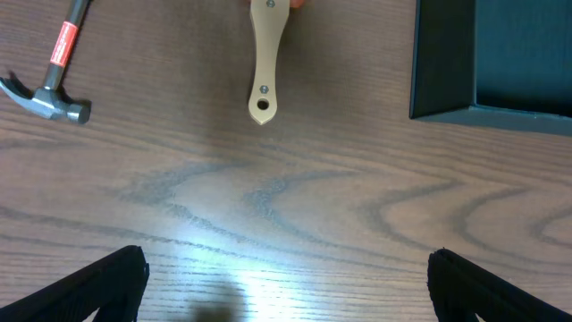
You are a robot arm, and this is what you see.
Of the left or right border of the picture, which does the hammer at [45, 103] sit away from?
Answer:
Right.
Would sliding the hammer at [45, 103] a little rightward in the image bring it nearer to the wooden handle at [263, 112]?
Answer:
Yes.
